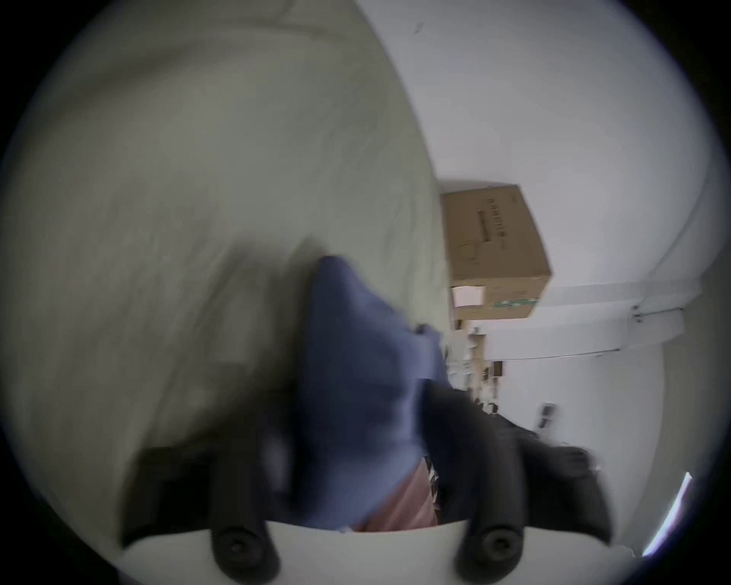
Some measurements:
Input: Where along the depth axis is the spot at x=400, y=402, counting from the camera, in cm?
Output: 8.0 centimeters.
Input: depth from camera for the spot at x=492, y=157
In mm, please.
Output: Maybe 859 millimeters.
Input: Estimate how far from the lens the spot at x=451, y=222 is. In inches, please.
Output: That's 41.2 inches.
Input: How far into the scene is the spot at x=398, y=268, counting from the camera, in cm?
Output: Somewhere near 26.8 centimeters.
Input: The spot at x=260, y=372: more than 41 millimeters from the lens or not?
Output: yes
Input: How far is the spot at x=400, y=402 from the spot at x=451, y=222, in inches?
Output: Looks like 44.9 inches.
